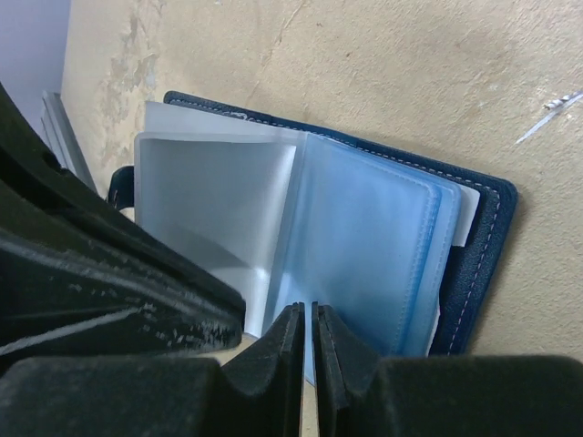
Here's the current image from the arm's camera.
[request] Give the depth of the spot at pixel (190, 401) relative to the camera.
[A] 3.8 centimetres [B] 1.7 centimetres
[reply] A
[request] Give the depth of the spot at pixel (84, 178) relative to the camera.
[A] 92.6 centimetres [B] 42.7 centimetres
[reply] B
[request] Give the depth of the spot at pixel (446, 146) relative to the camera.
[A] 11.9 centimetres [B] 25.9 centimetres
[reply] A
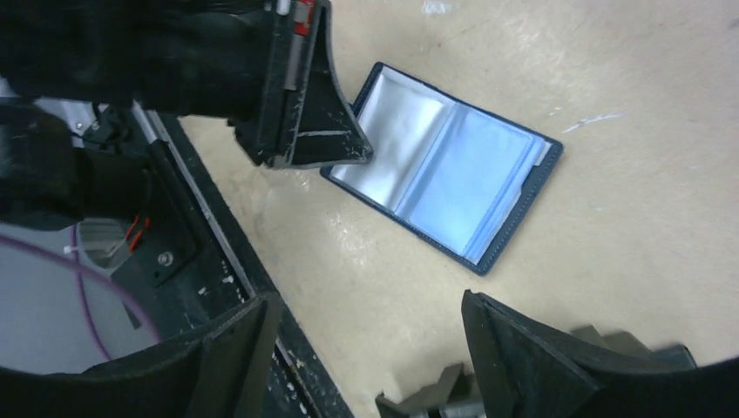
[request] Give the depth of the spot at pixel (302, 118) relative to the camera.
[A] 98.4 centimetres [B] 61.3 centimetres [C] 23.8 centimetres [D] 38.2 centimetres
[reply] C
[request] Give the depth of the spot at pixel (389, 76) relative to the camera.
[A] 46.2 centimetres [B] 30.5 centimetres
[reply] B
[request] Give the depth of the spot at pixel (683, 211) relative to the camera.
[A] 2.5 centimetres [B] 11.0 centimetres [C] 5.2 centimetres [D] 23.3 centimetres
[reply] D
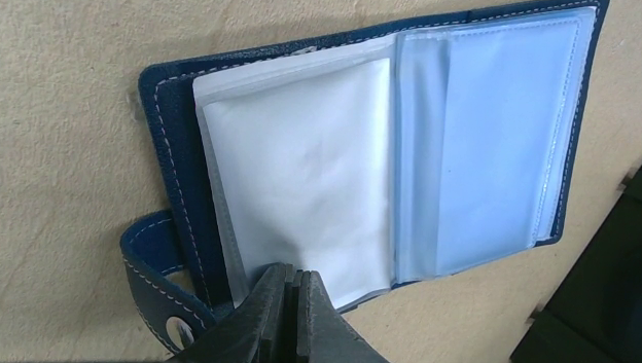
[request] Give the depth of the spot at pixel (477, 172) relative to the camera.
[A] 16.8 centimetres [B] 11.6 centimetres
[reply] A
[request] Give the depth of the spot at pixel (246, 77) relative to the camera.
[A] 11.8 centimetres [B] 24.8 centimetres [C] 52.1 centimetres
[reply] A
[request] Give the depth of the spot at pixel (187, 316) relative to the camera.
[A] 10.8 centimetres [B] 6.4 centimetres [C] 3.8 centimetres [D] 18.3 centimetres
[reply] A
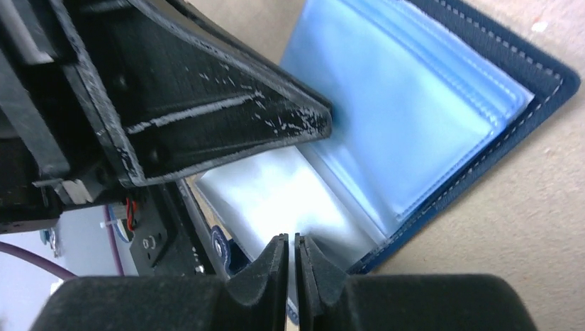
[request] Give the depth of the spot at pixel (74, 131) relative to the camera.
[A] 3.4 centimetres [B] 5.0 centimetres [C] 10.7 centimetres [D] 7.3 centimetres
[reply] C
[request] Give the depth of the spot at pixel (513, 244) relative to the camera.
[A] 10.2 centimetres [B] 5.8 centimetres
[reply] A
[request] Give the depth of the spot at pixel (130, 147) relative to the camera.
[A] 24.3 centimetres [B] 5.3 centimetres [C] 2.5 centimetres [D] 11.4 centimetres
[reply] D
